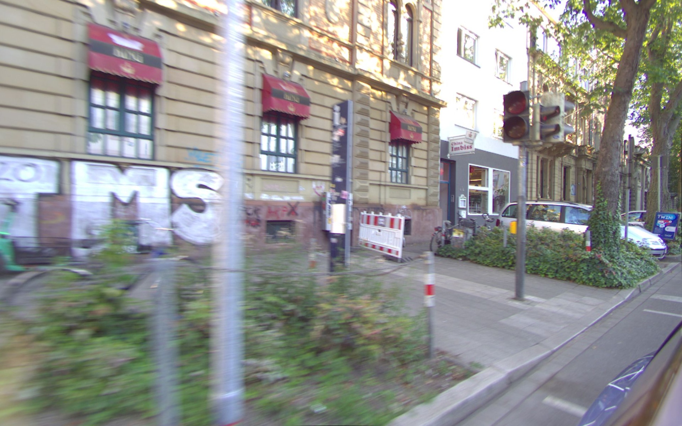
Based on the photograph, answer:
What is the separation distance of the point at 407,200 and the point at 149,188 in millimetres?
8104

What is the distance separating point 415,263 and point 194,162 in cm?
539

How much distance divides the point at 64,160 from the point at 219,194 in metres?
2.86

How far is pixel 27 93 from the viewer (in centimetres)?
589

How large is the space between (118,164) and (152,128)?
0.99 m

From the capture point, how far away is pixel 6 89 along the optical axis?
5726mm

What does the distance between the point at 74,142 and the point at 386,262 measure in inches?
258

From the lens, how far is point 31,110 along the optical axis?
234 inches

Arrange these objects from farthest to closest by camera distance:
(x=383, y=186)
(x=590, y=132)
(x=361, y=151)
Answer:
(x=590, y=132), (x=383, y=186), (x=361, y=151)

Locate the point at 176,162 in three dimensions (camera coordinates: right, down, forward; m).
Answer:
(-3.33, -0.93, 7.33)

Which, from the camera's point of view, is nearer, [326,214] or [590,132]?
[326,214]

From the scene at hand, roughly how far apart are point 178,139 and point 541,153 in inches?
773

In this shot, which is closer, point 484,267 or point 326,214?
point 484,267

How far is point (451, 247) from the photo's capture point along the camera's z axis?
9.32 meters

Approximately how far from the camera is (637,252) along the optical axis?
7925 mm

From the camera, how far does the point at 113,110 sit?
6.67 meters

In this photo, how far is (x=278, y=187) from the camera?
9.06m

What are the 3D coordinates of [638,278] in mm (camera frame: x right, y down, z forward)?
(5843, 1301, 6822)

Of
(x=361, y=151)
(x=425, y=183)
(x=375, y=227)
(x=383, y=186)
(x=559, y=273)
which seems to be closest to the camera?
(x=559, y=273)

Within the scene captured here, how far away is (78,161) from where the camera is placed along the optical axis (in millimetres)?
6284

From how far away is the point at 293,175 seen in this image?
9.24 metres

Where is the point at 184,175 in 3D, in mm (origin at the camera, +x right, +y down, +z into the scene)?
(-3259, -692, 7586)

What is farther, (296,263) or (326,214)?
(326,214)
